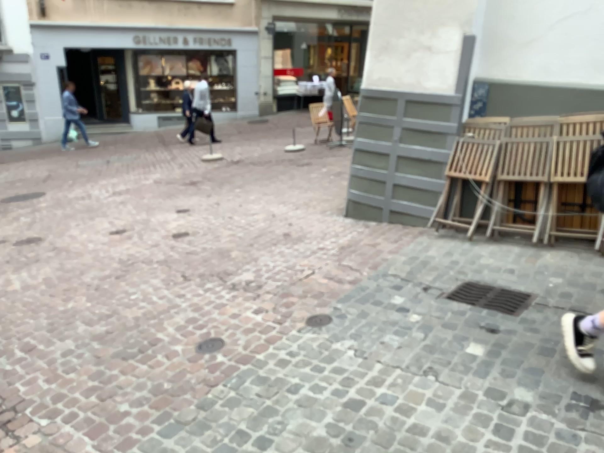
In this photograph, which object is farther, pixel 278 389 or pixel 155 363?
pixel 155 363

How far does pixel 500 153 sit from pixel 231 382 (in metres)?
3.03

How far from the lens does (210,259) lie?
4539mm

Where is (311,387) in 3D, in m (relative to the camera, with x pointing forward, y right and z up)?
(2.51, 0.07, -0.81)

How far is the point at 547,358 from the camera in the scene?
255cm

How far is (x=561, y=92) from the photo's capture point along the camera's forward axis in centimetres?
405

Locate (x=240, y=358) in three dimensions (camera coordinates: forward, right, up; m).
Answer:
(2.85, -0.32, -0.75)

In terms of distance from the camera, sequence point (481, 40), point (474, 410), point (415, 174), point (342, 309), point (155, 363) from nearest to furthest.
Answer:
1. point (474, 410)
2. point (155, 363)
3. point (342, 309)
4. point (481, 40)
5. point (415, 174)

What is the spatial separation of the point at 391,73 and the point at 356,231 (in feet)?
5.27

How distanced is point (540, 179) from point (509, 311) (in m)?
1.47

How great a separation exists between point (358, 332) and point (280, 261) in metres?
1.45

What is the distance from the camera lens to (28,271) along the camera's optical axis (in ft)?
15.5

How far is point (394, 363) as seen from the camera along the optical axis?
2.65m

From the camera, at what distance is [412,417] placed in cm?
221

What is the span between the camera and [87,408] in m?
2.53

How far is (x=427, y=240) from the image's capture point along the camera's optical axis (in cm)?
447

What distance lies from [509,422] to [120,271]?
345cm

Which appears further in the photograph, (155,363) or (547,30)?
(547,30)

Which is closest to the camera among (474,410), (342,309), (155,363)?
(474,410)

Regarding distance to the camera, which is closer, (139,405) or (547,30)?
(139,405)

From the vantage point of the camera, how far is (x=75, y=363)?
2980 mm

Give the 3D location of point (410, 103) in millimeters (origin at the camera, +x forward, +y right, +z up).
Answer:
(4781, 1090, 1180)

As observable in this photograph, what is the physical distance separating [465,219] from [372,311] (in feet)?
5.70
